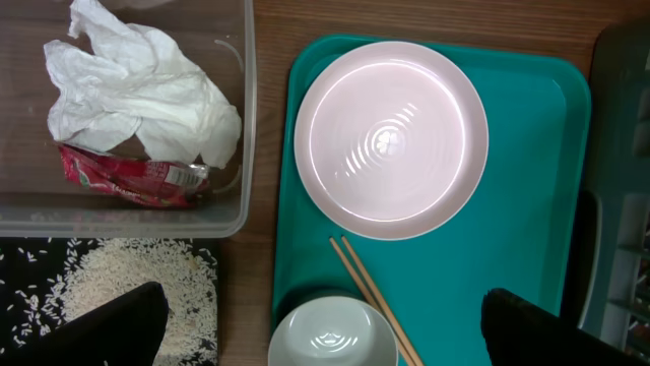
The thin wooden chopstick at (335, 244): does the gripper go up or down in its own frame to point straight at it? Down
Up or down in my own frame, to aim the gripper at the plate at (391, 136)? Down
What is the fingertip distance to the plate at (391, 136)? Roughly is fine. 0.25 metres
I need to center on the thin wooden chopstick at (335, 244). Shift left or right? Right
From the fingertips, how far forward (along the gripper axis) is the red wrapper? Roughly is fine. 0.20 metres
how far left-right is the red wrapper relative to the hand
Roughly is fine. Left by 0.16 metres
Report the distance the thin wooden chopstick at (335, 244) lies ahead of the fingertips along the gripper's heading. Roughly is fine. 0.20 metres
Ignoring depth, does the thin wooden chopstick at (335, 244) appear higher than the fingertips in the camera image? Yes
